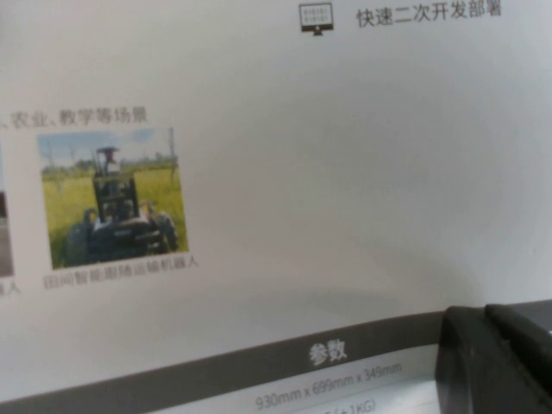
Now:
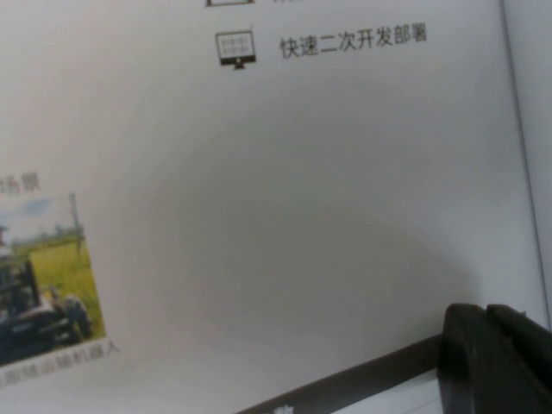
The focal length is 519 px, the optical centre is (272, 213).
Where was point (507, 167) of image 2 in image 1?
out of view
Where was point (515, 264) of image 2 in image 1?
out of view
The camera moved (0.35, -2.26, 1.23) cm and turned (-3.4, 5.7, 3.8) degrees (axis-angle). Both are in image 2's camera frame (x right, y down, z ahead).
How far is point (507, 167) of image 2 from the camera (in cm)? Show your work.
In image 1: out of view, so can't triangulate
Depth ≈ 13.5 cm
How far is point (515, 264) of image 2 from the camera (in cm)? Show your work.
In image 1: out of view, so can't triangulate
Depth ≈ 13.4 cm
